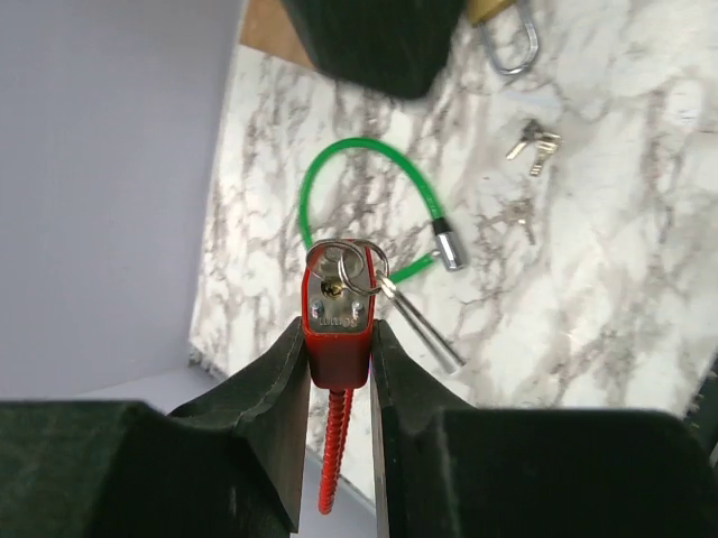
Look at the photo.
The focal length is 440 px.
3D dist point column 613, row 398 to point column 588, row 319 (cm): 7.2
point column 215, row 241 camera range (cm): 75.9
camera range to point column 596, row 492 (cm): 2.9
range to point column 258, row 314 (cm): 69.7
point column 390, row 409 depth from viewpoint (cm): 7.5
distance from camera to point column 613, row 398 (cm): 39.0
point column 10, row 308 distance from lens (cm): 59.6
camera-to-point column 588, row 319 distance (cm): 39.9
